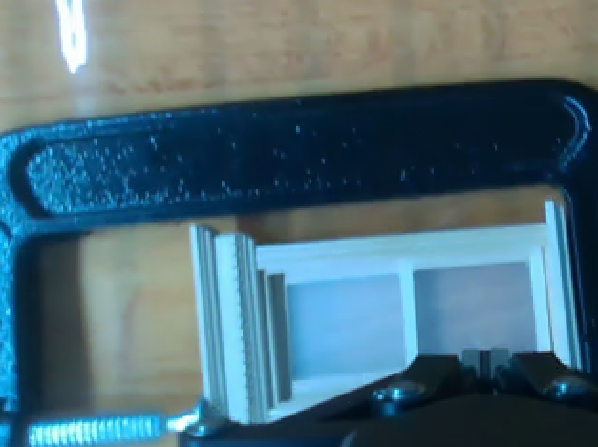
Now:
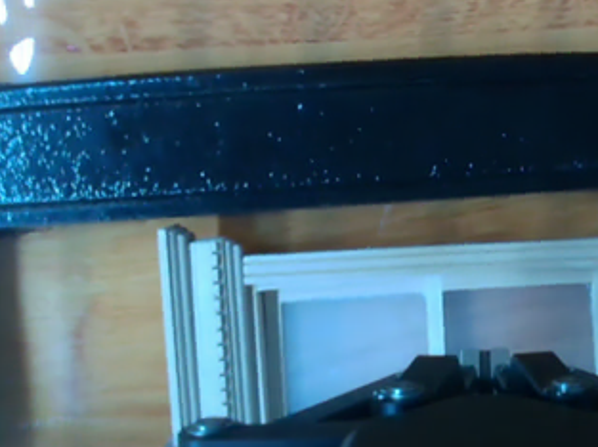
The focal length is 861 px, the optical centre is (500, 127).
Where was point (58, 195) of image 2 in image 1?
[112, 204]
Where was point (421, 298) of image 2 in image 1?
[396, 278]
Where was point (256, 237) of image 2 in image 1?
[266, 231]
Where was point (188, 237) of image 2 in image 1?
[213, 233]
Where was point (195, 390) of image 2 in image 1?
[221, 358]
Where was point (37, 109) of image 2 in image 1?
[95, 138]
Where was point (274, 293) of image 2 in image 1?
[280, 276]
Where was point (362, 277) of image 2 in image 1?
[349, 261]
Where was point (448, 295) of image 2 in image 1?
[417, 274]
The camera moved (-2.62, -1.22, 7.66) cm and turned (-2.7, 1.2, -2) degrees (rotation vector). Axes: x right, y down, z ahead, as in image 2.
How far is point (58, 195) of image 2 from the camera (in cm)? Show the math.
Same point in image 1: (112, 204)
Lens distortion: small
With the camera's turn undone = (112, 204) rotated by (2.7, -1.2, 2) degrees = (89, 150)
Parallax in y = 150 - 195 = -45 px
Pixels from centre = 150 - 127 = 23 px
Depth = (focal length × move down - pixels from centre × move ahead) / parallax = (861 × (-1.22) - 23 × 7.66) / (-45) = (-1050.42 - 176.18) / (-45) = -1226.6 / (-45) = 27.3 cm
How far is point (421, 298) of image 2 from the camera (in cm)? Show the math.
Same point in image 1: (396, 278)
Lens distortion: small
With the camera's turn undone = (396, 278) rotated by (2.7, -1.2, 2) degrees = (374, 233)
Parallax in y = 233 - 298 = -65 px
Pixels from centre = 233 - 127 = 106 px
Depth = (focal length × move down - pixels from centre × move ahead) / parallax = (861 × (-1.22) - 106 × 7.66) / (-65) = (-1050.42 - 811.96) / (-65) = -1862.38 / (-65) = 28.7 cm
